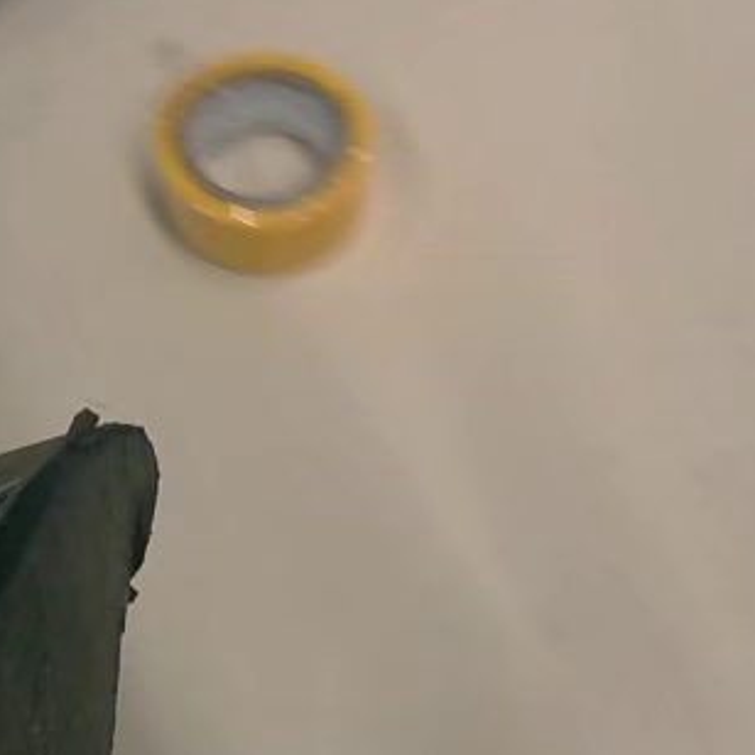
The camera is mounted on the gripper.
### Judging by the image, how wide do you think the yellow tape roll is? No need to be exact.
42 millimetres

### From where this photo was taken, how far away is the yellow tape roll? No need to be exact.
207 millimetres

